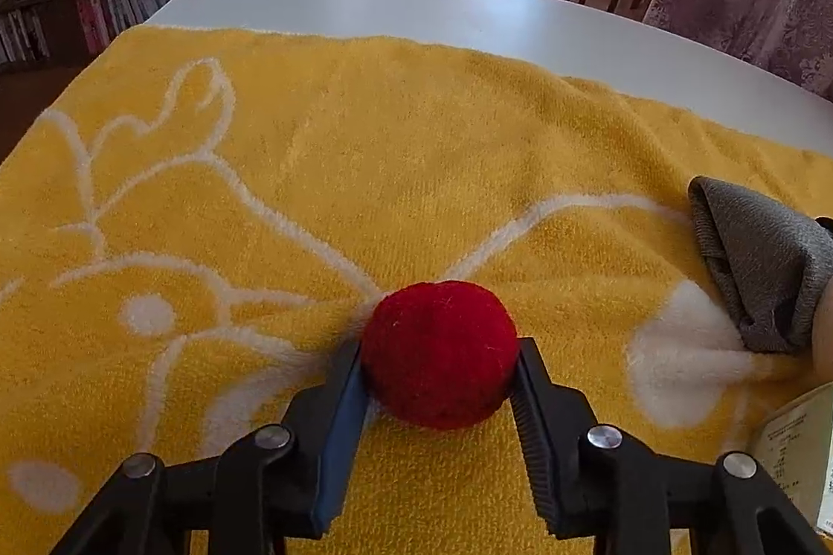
If the gripper fingers can only open to 0.6 inches, is the small red pompom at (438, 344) too wide to fit between them? yes
Which way does the small red pompom need to move relative to the camera to reach the yellow towel at (219, 200), farther or closer? farther
Imagine someone sliding the yellow towel at (219, 200) over to the small red pompom. Right or left, in the image? right
